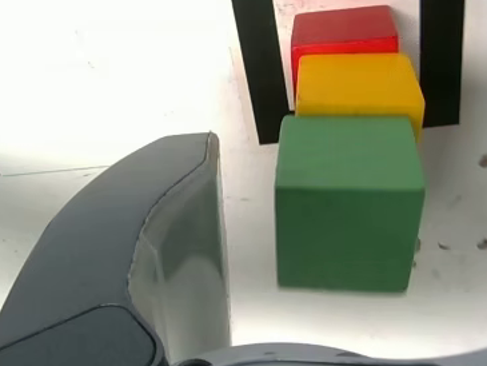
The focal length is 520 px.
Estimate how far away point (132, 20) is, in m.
0.246
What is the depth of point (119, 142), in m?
0.288
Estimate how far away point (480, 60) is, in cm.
23.0
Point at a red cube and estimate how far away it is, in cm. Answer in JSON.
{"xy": [351, 31], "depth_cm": 20.4}
